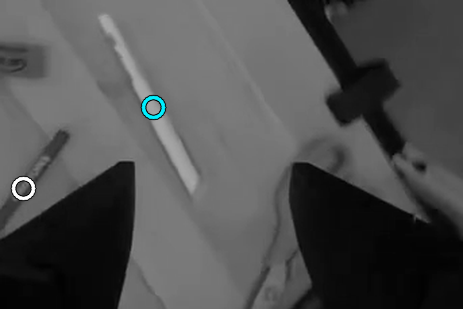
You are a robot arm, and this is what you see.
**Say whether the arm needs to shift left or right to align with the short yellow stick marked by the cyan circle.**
left

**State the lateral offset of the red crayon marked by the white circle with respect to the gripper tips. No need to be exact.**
11 cm to the left, roughly.

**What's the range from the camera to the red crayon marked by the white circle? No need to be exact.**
Looks like 27 cm.

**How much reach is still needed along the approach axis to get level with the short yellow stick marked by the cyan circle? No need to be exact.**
17 cm from the fingertips.

